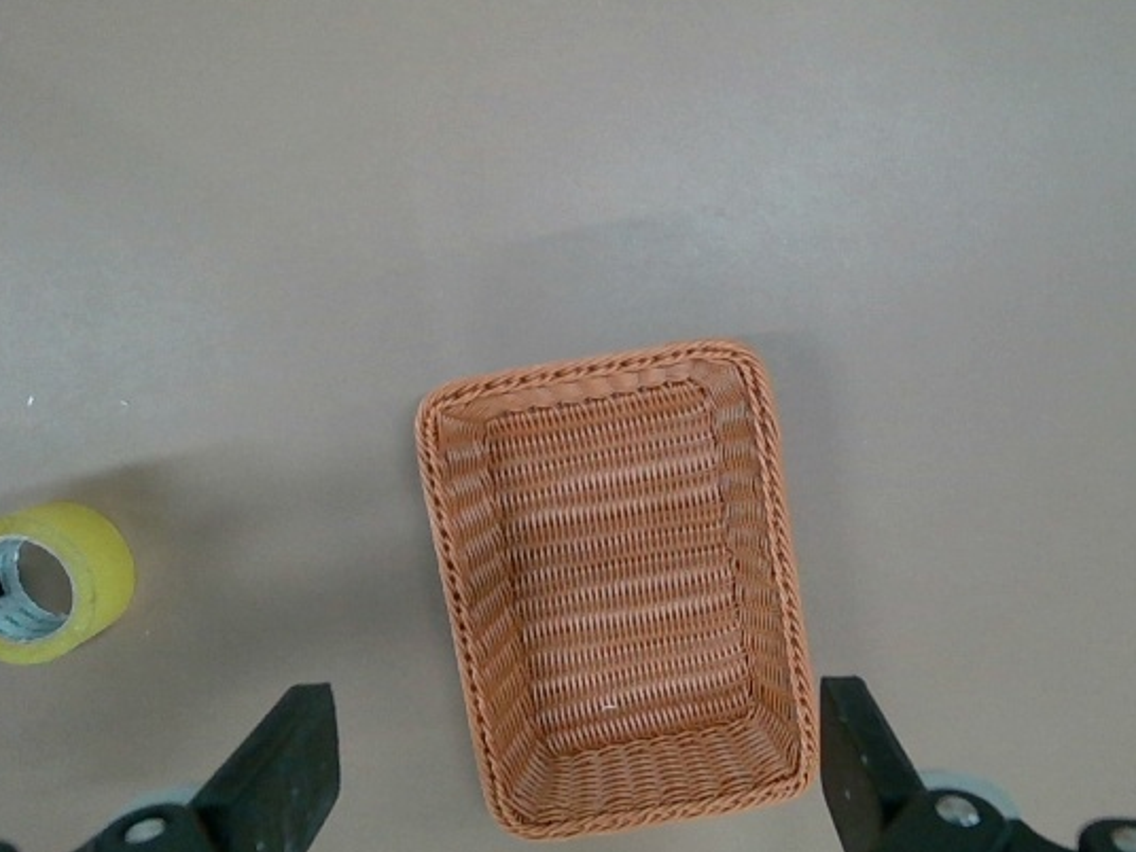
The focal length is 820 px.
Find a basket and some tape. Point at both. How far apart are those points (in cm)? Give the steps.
Basket: at (609, 488), depth ≈ 61.9 cm
Tape: at (15, 626), depth ≈ 60.5 cm
Gap across the image ≈ 45.4 cm
Depth gap = 61.9 - 60.5 = 1.4 cm
Total distance = sqrt(gap across the image^2 + depth gap^2) = sqrt(45.4^2 + 1.4^2) = 45.4 cm
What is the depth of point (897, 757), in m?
0.12
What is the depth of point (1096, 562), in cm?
62.8
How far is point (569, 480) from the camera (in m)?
0.62
